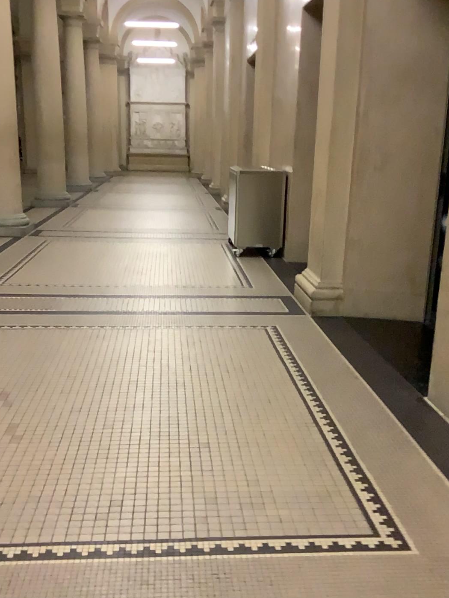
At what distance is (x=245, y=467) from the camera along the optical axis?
9.11 ft

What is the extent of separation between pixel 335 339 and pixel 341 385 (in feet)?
2.92

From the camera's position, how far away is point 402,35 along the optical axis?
4881 mm

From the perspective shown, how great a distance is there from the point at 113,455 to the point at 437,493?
132 cm

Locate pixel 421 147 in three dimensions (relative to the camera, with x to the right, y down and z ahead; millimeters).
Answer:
(1447, -1110, 5026)

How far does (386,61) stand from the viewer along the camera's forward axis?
194 inches

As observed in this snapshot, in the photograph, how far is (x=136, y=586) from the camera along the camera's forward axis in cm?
201

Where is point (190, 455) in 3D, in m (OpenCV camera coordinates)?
(-0.14, 0.67, 2.87)

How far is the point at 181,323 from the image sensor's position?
4912mm

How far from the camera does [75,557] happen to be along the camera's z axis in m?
2.14

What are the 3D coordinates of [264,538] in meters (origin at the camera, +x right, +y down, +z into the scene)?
(0.14, 0.81, 2.28)

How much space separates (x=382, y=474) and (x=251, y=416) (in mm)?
761

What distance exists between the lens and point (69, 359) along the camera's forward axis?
4072mm

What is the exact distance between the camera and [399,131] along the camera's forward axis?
500cm

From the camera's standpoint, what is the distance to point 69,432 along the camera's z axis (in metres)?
3.06
